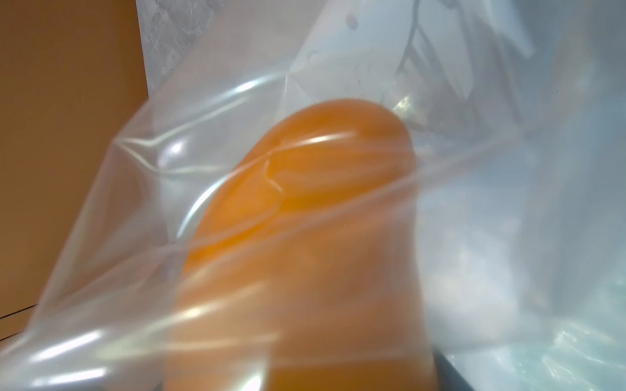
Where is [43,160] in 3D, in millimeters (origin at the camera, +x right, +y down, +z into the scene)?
(-424, -52, 448)

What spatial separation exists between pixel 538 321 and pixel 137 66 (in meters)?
0.629

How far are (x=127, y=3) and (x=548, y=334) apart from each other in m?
0.669

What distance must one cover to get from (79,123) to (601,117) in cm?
62.4

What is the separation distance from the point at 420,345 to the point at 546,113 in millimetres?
142

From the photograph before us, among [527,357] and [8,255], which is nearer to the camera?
[527,357]

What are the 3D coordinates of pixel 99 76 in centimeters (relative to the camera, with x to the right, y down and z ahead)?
(-35.3, -18.4, 47.3)

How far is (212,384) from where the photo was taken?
0.249 feet

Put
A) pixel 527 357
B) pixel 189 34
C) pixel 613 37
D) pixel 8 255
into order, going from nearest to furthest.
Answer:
pixel 613 37, pixel 527 357, pixel 189 34, pixel 8 255

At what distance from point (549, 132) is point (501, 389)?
161mm

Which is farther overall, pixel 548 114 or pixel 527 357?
pixel 527 357

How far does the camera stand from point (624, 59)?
0.131 metres

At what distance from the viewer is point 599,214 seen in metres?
0.146

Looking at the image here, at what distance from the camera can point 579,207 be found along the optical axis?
150mm

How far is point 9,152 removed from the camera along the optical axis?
0.419 m

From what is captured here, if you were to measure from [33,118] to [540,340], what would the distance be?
647 mm

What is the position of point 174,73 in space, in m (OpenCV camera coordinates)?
(-0.201, -0.165, 0.414)

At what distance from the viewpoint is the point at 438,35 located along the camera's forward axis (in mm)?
181

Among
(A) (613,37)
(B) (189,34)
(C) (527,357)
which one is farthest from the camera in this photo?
(B) (189,34)

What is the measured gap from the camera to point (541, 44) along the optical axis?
0.149 meters

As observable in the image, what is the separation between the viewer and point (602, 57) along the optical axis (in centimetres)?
13.6

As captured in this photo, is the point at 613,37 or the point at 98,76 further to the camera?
the point at 98,76

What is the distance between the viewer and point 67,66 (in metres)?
0.445
